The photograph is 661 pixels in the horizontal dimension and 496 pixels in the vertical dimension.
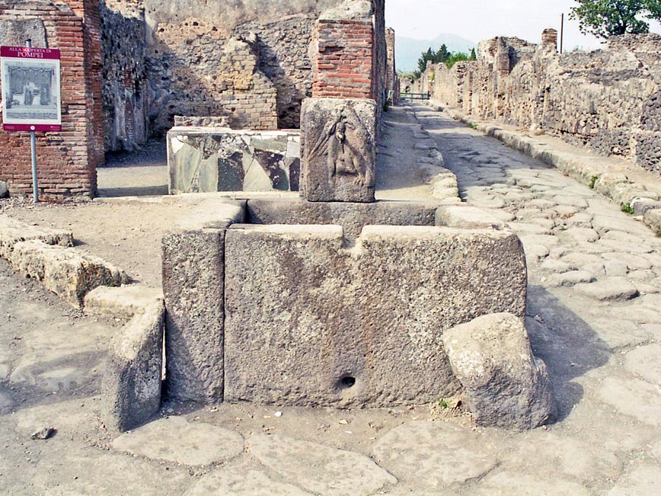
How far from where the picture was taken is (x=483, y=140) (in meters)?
16.1

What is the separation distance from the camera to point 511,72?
20730 mm

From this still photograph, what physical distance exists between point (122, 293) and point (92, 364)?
79cm

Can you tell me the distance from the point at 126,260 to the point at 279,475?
11.3 ft

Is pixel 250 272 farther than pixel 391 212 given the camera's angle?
No

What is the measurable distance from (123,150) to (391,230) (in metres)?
10.6

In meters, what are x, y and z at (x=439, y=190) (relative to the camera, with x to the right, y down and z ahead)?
(1.26, -0.67, 7.70)

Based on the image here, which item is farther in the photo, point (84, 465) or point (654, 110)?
point (654, 110)

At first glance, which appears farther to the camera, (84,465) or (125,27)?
(125,27)

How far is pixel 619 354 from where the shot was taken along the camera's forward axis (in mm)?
3702

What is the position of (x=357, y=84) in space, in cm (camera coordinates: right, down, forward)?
(35, -211, 859)

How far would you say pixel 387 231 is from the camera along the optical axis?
3.00 metres

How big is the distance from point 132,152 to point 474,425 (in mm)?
11141

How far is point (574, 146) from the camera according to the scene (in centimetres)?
1368

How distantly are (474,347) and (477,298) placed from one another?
263 millimetres

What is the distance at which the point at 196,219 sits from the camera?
3159 mm

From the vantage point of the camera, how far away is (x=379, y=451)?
8.90 feet

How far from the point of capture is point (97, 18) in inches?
390

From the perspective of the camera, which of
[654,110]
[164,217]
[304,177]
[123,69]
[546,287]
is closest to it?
[304,177]

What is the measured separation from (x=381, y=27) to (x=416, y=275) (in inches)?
514

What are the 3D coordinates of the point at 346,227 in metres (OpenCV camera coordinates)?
(0.09, -0.12, 3.81)

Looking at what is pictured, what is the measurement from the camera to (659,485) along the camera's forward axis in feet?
7.95

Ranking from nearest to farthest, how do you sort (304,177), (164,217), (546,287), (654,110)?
(304,177)
(546,287)
(164,217)
(654,110)
